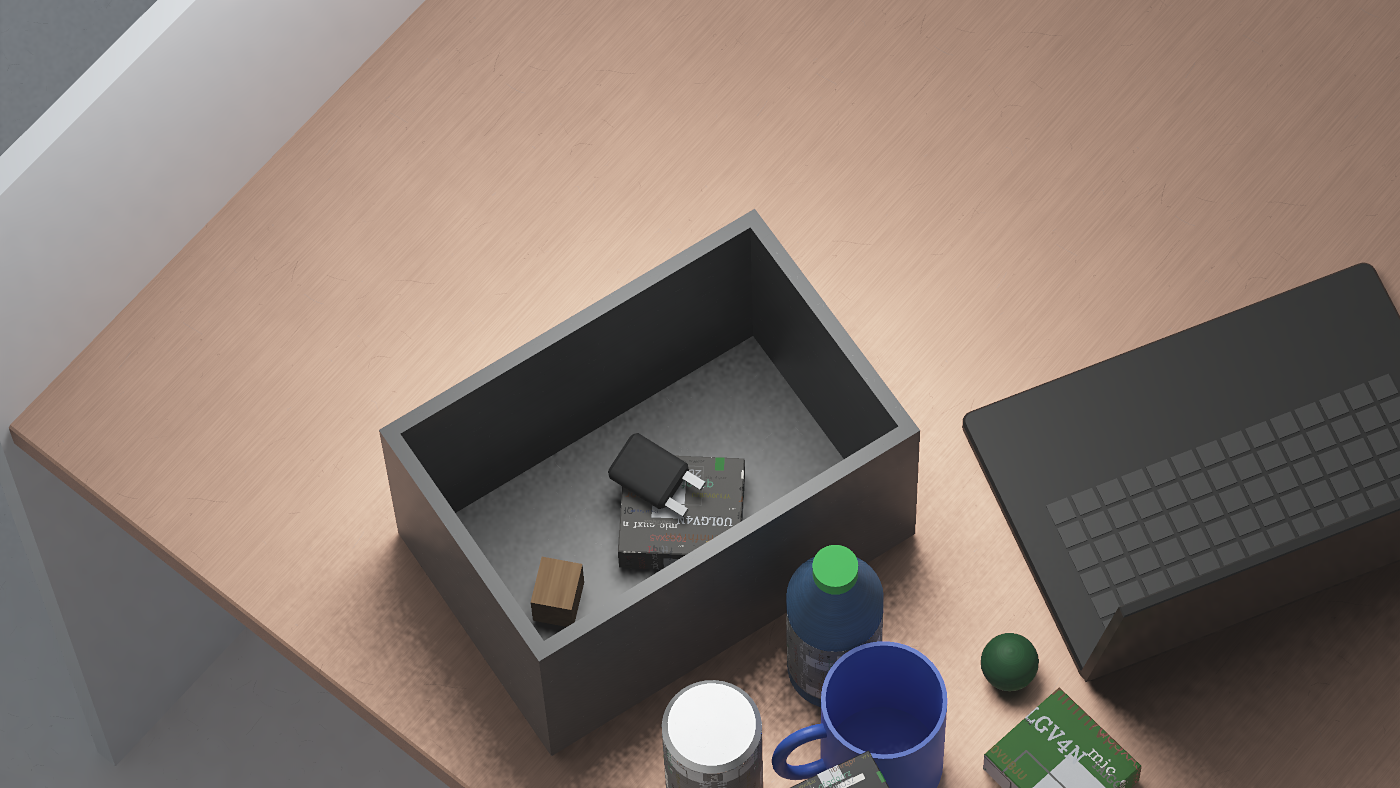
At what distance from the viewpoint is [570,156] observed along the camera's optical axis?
353.2 cm

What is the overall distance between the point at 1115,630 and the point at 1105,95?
51.6cm

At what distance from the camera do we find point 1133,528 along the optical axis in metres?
3.383

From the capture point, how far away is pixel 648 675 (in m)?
3.316

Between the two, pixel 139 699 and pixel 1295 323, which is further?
pixel 139 699

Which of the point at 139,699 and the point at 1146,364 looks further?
the point at 139,699

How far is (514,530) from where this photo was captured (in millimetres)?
3402

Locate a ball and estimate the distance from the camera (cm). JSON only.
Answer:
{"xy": [1009, 662], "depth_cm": 331.4}

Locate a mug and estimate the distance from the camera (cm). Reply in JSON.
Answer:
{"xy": [877, 717], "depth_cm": 333.5}

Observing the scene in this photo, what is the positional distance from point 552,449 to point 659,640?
0.206 metres

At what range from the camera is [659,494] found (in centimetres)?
336.2

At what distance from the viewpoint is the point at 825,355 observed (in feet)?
10.881

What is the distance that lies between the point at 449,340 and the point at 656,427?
16.4 cm

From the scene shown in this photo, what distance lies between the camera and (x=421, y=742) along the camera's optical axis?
333.9cm

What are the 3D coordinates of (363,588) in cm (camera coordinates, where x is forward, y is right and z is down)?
(338.9, -23.4, 13.5)

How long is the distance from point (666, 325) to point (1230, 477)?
0.408 m

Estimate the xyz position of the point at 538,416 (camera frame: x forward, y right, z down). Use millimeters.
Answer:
(3360, -111, 15)

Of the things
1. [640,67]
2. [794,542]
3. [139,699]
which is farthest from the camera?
[139,699]

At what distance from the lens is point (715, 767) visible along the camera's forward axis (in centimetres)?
319.7
